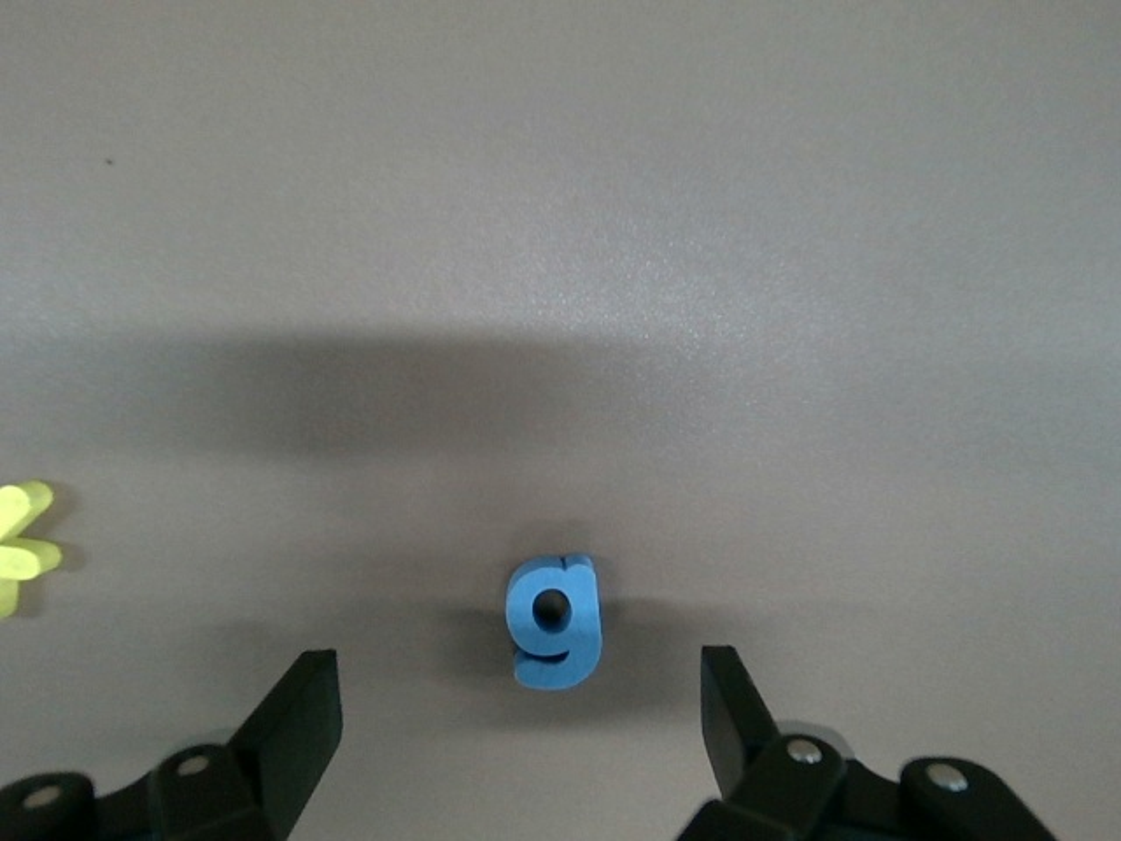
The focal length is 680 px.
Based on the photo, the length of the small blue foam letter is estimated at 34 mm.
The small blue foam letter measures 23 mm across.
